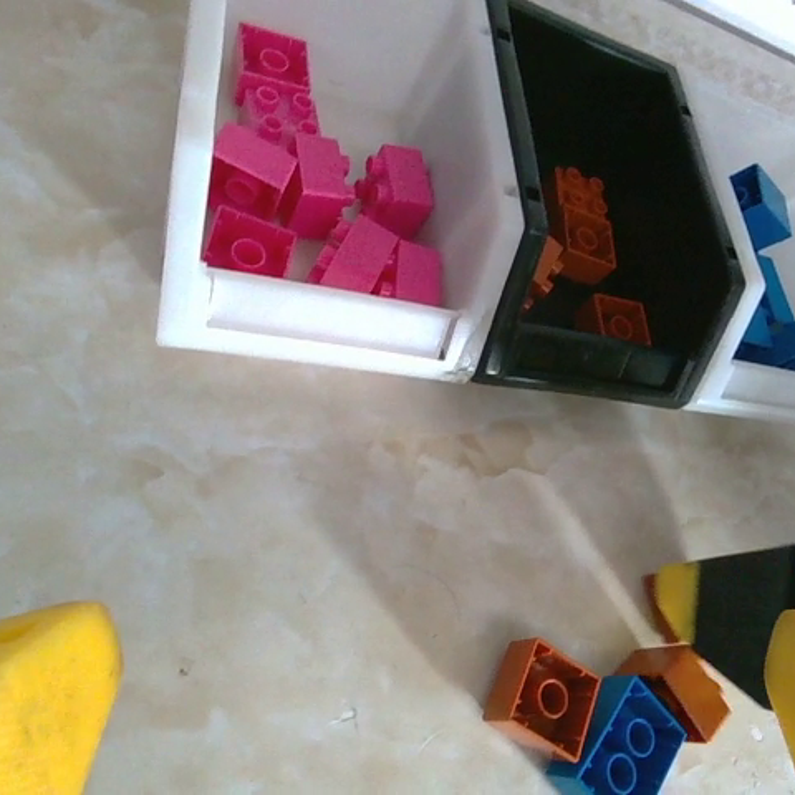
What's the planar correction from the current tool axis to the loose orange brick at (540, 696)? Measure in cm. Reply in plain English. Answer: Go 3.5 cm right and 12.5 cm down.
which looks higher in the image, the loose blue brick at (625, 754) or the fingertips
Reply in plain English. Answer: The fingertips are higher in the image.
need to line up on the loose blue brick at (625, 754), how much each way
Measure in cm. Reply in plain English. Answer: About 6.9 cm right and 15.2 cm down.
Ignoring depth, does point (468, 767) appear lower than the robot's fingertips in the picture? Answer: Yes.
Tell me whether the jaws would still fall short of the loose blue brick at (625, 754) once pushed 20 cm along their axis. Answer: No.
